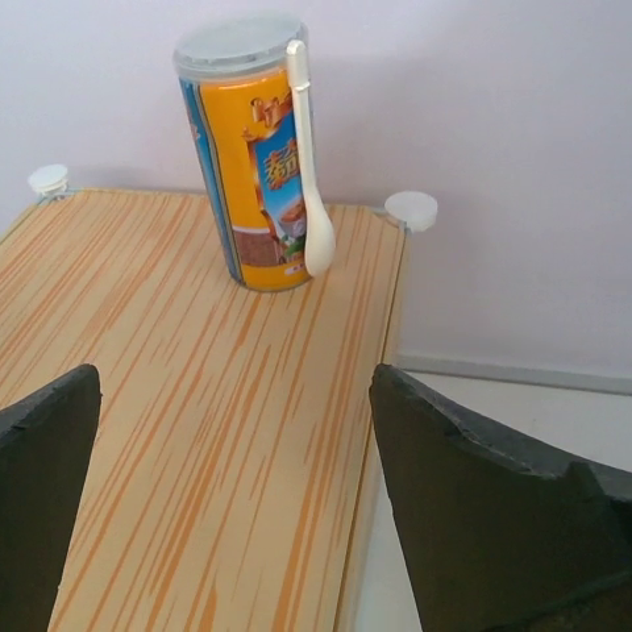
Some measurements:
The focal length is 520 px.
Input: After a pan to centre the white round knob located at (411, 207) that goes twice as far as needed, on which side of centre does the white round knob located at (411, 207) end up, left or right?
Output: left
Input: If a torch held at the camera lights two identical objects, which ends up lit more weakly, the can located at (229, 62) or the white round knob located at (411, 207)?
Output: the white round knob
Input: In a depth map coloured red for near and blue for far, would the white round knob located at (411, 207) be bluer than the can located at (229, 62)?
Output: yes
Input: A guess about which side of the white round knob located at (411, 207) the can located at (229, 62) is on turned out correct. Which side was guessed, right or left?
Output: left
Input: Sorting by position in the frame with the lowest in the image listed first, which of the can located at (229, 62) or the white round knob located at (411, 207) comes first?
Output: the white round knob
